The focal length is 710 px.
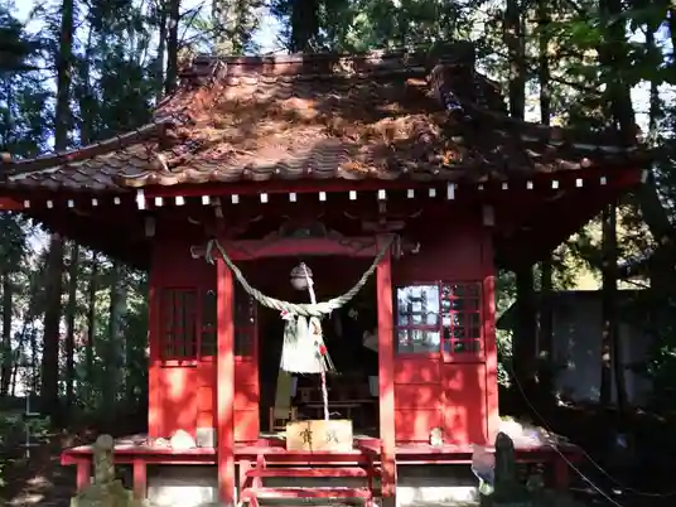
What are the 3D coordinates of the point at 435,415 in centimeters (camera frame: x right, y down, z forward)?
(111, 184, 807)

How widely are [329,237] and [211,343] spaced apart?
2219 mm

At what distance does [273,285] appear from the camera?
9.52 meters

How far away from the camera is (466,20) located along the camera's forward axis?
14860mm

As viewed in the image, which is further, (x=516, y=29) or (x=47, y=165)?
(x=516, y=29)

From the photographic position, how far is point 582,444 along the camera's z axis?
12.5 metres

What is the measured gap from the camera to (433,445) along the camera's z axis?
7.81 metres

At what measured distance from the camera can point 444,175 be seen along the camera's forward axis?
6.76 m

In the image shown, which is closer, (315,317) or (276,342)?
(315,317)

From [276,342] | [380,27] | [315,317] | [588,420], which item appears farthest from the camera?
[380,27]

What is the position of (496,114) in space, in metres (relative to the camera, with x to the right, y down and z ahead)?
(1.83, -1.61, 8.30)

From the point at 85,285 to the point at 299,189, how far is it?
18758 millimetres

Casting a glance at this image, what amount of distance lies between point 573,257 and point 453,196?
1062 centimetres

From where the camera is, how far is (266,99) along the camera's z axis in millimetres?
9540

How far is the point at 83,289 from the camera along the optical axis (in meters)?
23.7

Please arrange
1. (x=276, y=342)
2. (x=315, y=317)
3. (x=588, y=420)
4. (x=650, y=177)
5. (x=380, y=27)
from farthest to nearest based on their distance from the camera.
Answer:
(x=380, y=27) > (x=588, y=420) > (x=276, y=342) > (x=650, y=177) > (x=315, y=317)

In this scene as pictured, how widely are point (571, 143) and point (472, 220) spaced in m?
1.46

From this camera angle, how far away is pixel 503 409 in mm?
14685

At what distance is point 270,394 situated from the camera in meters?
10.9

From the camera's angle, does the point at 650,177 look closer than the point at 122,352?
Yes

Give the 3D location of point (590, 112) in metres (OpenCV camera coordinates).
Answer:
(4.83, -2.68, 13.77)

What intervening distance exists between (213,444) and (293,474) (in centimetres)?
105

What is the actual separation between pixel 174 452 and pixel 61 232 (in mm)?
3131
